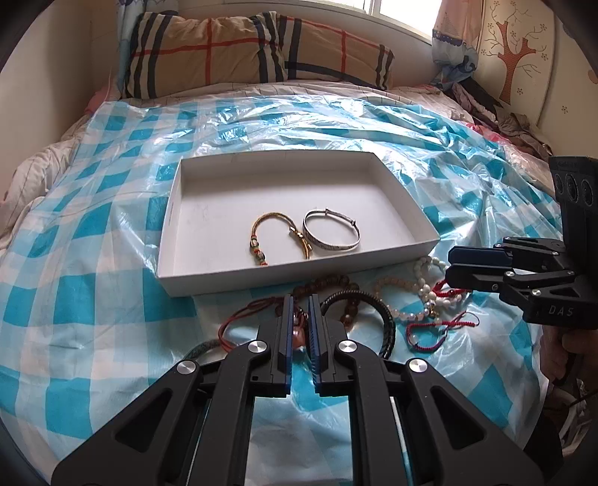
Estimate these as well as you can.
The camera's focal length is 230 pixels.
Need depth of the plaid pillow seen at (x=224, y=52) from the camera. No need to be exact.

Measured from the camera, the plaid pillow seen at (x=224, y=52) is 23 in away.

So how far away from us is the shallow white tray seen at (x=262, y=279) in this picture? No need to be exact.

The camera is separated from the shallow white tray seen at (x=262, y=279) by 7 in.

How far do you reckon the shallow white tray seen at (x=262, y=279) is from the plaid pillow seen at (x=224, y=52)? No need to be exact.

Measured point to point, the shallow white tray seen at (x=262, y=279) and the plaid pillow seen at (x=224, y=52) are 34 in apart.

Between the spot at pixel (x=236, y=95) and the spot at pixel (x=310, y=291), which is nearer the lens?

Comparing the spot at pixel (x=310, y=291) with the spot at pixel (x=236, y=95), the nearer to the camera is the spot at pixel (x=310, y=291).

